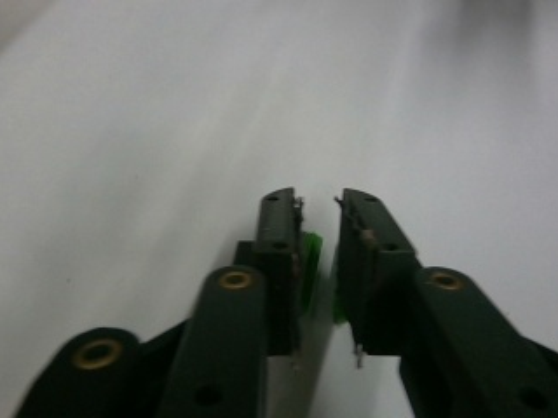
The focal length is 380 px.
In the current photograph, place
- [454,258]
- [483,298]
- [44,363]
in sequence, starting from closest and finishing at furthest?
[483,298], [44,363], [454,258]

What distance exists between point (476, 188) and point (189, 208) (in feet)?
0.33

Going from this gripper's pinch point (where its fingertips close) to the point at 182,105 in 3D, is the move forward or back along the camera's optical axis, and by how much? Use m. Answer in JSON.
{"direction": "forward", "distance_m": 0.026}

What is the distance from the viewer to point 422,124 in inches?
5.77

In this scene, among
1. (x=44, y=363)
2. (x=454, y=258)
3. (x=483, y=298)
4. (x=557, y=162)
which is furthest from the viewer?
(x=557, y=162)

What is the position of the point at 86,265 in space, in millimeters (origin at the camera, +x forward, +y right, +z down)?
(109, -55, 16)

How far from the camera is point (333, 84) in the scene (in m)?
0.15

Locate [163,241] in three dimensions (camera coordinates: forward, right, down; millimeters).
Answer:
(114, -35, 10)

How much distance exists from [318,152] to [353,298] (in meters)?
0.07

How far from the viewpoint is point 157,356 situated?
63mm

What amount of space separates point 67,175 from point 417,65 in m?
0.14

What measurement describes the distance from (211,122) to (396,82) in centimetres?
7.8

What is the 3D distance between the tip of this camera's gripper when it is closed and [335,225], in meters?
0.01

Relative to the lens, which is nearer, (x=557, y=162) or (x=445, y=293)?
(x=445, y=293)

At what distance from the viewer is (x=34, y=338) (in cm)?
9.8

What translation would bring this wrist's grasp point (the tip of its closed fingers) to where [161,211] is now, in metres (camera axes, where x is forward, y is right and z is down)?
(0.005, -0.047, -0.007)

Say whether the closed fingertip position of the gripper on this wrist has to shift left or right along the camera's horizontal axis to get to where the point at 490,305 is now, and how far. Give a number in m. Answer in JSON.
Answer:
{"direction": "right", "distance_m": 0.025}

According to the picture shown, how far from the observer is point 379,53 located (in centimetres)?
16.4

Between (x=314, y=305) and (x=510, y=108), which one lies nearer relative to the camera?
(x=314, y=305)

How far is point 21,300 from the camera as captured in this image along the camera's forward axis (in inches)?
4.03

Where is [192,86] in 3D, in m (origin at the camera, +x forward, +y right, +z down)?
(0.145, -0.033, -0.047)

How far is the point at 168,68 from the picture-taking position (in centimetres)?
14.8

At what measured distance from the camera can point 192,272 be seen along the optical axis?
0.11 metres

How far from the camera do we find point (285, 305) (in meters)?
0.08

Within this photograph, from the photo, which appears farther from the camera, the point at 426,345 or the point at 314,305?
the point at 314,305

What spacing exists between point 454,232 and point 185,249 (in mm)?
87
